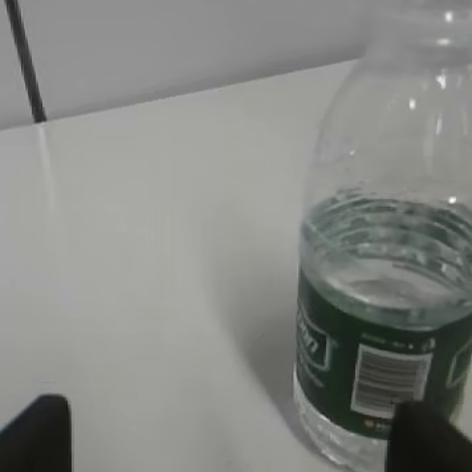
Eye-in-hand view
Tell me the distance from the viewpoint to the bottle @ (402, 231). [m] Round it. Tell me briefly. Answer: 0.19 metres from the camera.
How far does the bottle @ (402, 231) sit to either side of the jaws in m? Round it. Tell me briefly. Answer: I'd say 0.05 metres right.
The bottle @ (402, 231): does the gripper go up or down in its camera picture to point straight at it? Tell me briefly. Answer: Needs to go up.
